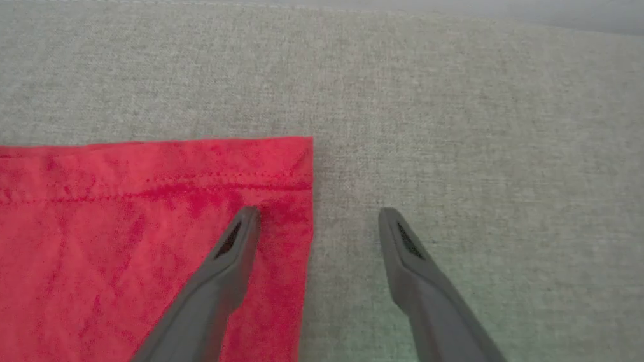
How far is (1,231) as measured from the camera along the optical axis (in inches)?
4.22

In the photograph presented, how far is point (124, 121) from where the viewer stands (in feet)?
0.434

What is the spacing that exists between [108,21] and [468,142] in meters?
0.180

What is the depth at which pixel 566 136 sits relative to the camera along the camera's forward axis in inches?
5.34

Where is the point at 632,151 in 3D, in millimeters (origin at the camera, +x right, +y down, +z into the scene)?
(138, -13, 136)

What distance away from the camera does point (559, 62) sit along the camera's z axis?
15.0 cm

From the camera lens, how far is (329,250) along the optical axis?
0.374 ft

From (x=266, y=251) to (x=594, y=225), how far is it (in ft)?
0.420

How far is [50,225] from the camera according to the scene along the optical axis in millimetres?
110

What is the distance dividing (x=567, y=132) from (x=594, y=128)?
0.014m

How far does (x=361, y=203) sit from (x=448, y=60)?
0.082 meters

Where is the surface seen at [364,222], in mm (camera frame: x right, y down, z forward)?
(15, 15, 118)

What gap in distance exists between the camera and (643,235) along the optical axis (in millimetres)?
124

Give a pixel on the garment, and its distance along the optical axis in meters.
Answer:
[105,235], 0.109 meters

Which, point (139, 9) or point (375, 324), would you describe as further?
point (139, 9)

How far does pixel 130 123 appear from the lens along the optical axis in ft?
0.434

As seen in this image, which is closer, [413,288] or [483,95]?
[413,288]

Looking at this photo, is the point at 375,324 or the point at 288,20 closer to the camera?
the point at 375,324
